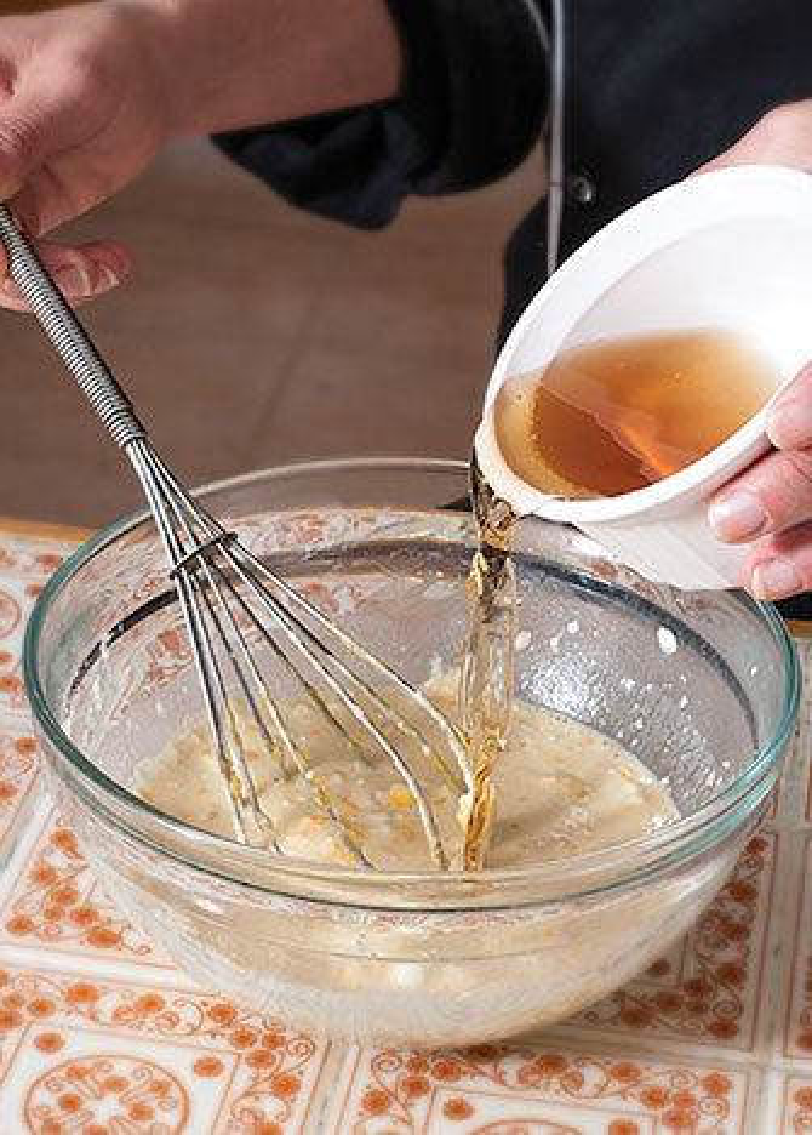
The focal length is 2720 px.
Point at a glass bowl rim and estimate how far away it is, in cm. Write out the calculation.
Pixel: (335, 871)
Endpoints: (30, 682), (728, 813)
Size in the image = sqrt((728 - 30)**2 + (813 - 682)**2) = 710 px
Real size ~ 19.7 cm
Distance = focal length * real size / size in the image = 2720 * 19.7 / 710 = 75.5 cm
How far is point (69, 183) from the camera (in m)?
1.04
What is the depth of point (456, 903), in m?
0.73
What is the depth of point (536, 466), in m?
0.81
